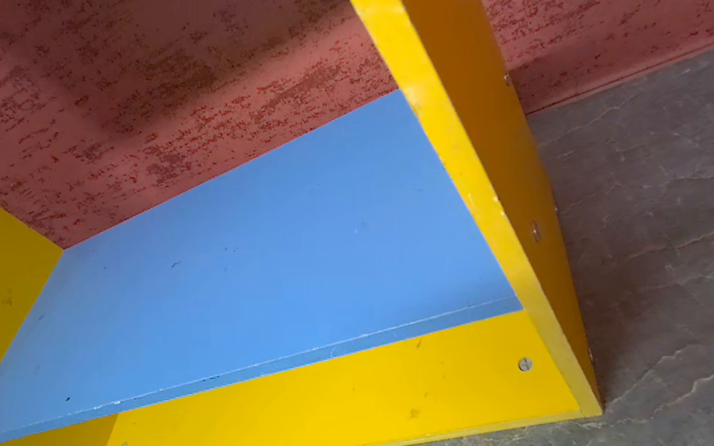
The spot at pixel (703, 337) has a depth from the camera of 29.1cm.
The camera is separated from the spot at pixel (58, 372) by 40.6cm.
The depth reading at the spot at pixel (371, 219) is 30.2cm.
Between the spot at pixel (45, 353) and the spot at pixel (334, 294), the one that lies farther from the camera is the spot at pixel (45, 353).
